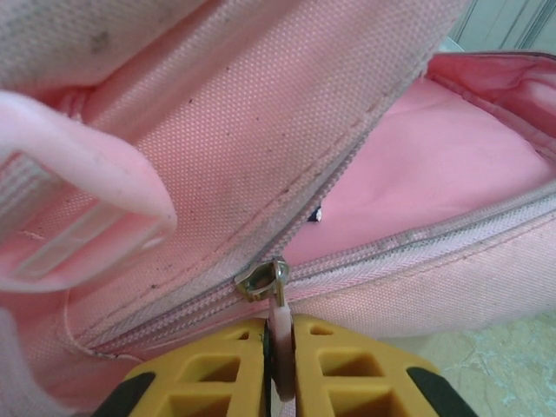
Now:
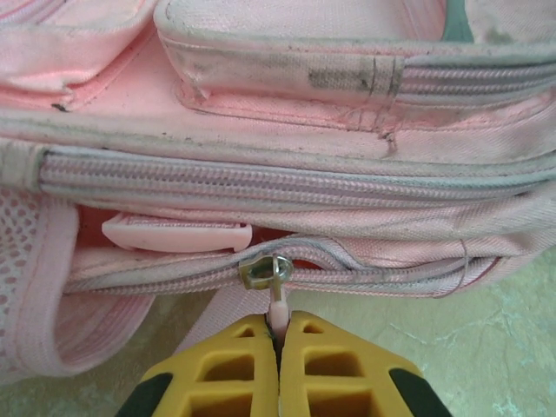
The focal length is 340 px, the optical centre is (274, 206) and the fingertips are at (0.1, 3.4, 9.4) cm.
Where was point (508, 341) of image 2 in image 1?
[487, 381]
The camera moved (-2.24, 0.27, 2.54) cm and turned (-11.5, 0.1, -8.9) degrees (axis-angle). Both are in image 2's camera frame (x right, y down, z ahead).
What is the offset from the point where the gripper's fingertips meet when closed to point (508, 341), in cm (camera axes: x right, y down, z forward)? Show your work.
Match in image 1: (487, 381)
Lens distortion: small
With the camera's turn undone = (487, 381) rotated by (11.5, -0.1, 8.9) degrees = (446, 329)
Shift in x = 446 - 508 = -62 px
Pixels from centre = 446 - 274 = 172 px
Depth = (focal length * move right - pixels from centre * move ahead) / shift = (340 * (-2.24) - 172 * 2.54) / (-62) = (-761.6 - 436.88) / (-62) = -1198.48 / (-62) = 19.3 cm
Right of the camera ~ 13.5 cm
Down from the camera ~ 7.9 cm
Offset = (right, down, depth) - fingertips = (13.5, 7.9, 19.3) - (0.1, 3.4, 9.4) = (13.4, 4.5, 9.9) cm
Between the fingers? no
